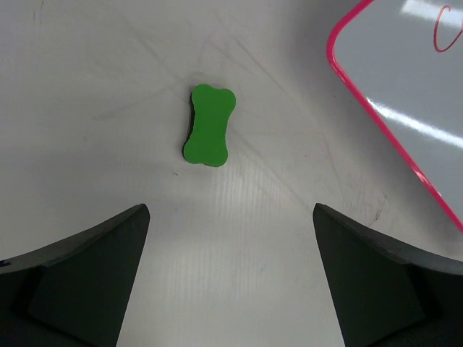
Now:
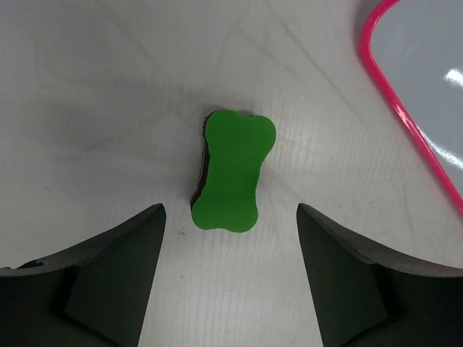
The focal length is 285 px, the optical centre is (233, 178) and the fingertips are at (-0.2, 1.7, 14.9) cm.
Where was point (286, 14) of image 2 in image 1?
[238, 35]
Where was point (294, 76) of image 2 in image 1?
[245, 70]
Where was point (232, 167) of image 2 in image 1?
[209, 120]
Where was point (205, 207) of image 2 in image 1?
[192, 146]
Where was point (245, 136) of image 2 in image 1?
[217, 100]
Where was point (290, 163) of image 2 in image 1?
[247, 125]
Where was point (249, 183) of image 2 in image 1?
[221, 130]
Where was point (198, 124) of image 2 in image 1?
[186, 98]
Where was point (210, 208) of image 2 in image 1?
[196, 148]
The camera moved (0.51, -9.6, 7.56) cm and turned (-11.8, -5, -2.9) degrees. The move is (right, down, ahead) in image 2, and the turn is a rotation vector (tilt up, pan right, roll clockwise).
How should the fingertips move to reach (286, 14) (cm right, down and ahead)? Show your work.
Match in image 1: (238, 35)
Lens distortion: small
With the camera's turn undone = (238, 35) rotated by (11.8, 5, 2.9) degrees = (276, -48)
Disparity in y = -48 - 14 = -62 px
Pixels from centre = -48 - 178 = -226 px
Depth = (focal length * move down - pixels from centre * move ahead) / disparity = (285 * (-9.6) - (-226) * 7.56) / (-62) = (-2736 - (-1708.56)) / (-62) = -1027.44 / (-62) = 16.6 cm
Right of the camera = (x - centre x) * depth / focal length = (286 - 233) * 16.6 / 285 = 3.1 cm
Down from the camera = (y - centre y) * depth / focal length = (14 - 178) * 16.6 / 285 = -9.6 cm
From the fingertips = (right, down, depth) - fingertips = (3.1, -9.6, 16.6) - (-0.2, 1.7, 14.9) = (3.3, -11.3, 1.7) cm
Would closing now pinch that exact spot? no
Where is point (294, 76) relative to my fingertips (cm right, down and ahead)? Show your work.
Match in image 1: (245, 70)
Lens distortion: small
With the camera's turn undone = (245, 70) rotated by (11.8, 5, 2.9) degrees = (281, -4)
Disparity in y = -4 - 76 = -80 px
Pixels from centre = -4 - 178 = -182 px
Depth = (focal length * move down - pixels from centre * move ahead) / disparity = (285 * (-9.6) - (-182) * 7.56) / (-80) = (-2736 - (-1375.92)) / (-80) = -1360.08 / (-80) = 17.0 cm
Right of the camera = (x - centre x) * depth / focal length = (294 - 233) * 17.0 / 285 = 3.6 cm
Down from the camera = (y - centre y) * depth / focal length = (76 - 178) * 17.0 / 285 = -6.1 cm
From the fingertips = (right, down, depth) - fingertips = (3.6, -6.1, 17.0) - (-0.2, 1.7, 14.9) = (3.8, -7.8, 2.1) cm
Would closing now pinch that exact spot? no
